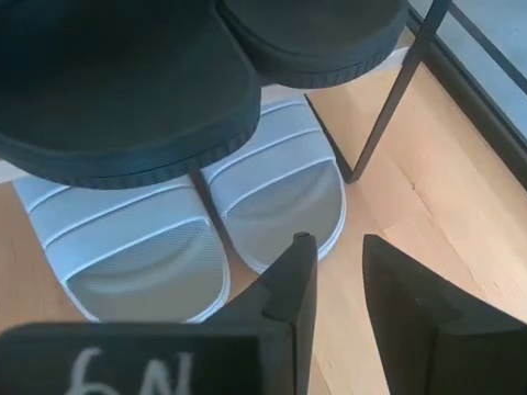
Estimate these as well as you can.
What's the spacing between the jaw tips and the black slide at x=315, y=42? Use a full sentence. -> The gap from the gripper tips to the black slide at x=315, y=42 is around 2.9 inches.
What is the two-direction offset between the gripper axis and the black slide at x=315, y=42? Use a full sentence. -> The alignment correction needed for the black slide at x=315, y=42 in the gripper frame is 0.3 inches to the left and 2.5 inches up.
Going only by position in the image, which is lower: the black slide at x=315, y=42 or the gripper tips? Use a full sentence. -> In the image, the gripper tips appear lower than the black slide at x=315, y=42.
